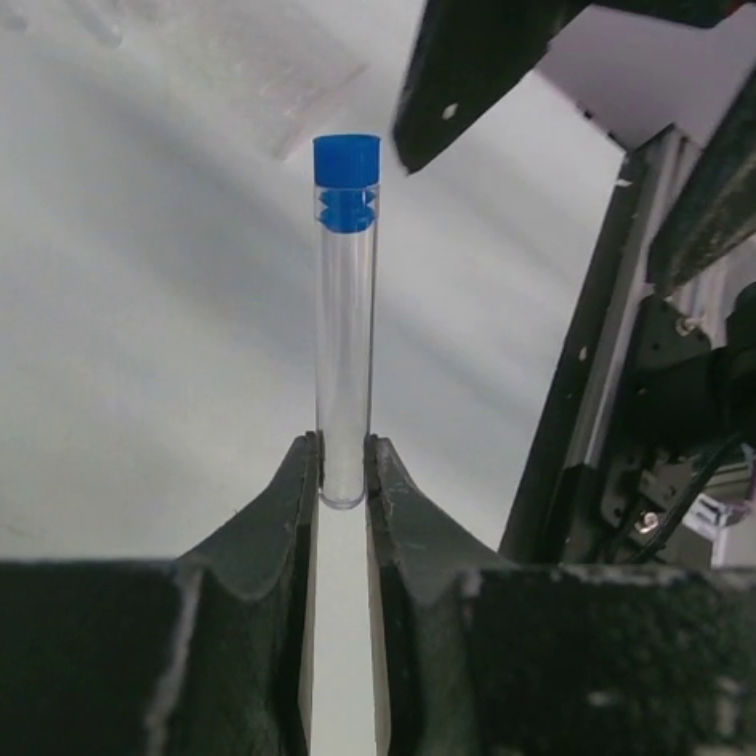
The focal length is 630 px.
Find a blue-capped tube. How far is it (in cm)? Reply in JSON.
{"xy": [343, 156], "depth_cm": 11.8}
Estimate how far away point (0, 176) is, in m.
0.30
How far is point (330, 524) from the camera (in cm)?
32.3
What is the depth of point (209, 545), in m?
0.09
